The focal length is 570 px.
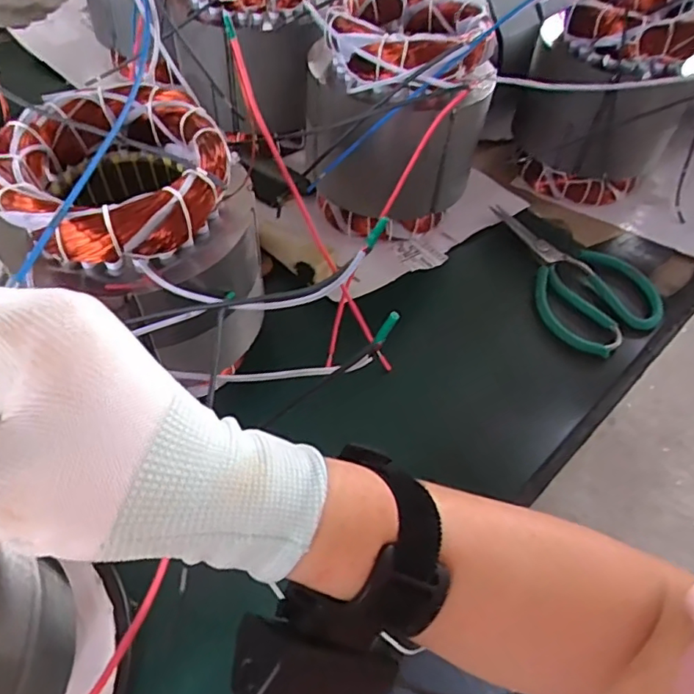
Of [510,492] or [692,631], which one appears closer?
[692,631]

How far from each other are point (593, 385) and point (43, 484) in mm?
441

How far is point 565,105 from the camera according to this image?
0.557 meters

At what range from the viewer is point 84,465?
0.157m

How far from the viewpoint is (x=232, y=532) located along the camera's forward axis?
0.182 meters

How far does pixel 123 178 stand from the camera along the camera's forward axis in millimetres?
393

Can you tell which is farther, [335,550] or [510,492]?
[510,492]

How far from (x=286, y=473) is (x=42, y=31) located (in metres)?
0.798

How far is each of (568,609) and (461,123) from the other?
377 millimetres

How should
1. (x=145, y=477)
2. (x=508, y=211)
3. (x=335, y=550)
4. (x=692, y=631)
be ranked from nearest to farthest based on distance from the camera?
(x=145, y=477) < (x=335, y=550) < (x=692, y=631) < (x=508, y=211)

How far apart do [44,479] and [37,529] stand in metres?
0.014

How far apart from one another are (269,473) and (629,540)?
1342 millimetres

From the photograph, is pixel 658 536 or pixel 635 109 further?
pixel 658 536

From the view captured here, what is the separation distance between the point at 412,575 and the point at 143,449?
0.112 meters

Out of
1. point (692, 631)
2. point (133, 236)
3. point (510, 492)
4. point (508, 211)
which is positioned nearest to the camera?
point (692, 631)

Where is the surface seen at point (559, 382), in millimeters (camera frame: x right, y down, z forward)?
(181, 30, 481)

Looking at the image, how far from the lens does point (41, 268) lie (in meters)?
0.334

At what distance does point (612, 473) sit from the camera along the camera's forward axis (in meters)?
1.372

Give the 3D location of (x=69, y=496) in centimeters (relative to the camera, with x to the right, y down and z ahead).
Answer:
(-7.7, 4.1, 15.5)

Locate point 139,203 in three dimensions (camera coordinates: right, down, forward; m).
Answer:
(-0.108, -0.075, 0.297)

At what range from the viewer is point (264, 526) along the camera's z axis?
18.6 centimetres

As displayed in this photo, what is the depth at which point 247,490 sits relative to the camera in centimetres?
18.5

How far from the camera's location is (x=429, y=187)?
20.00 inches
